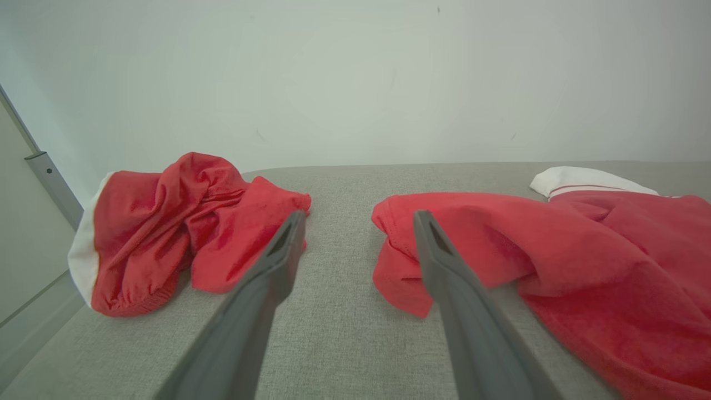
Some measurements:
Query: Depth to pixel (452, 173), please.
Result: About 42.2 cm.
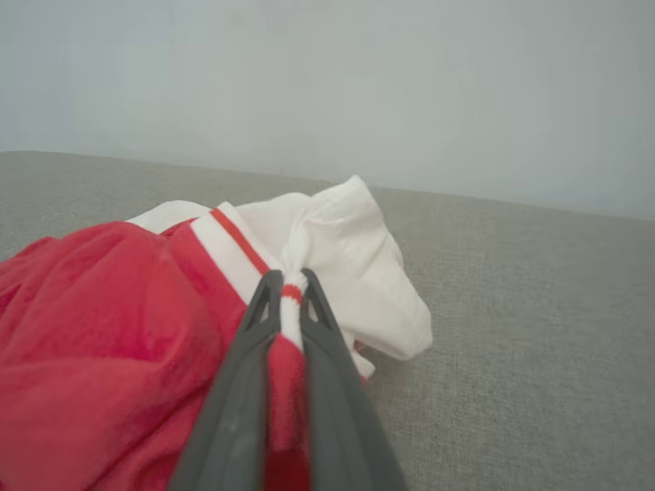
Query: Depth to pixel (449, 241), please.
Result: About 27.2 cm.
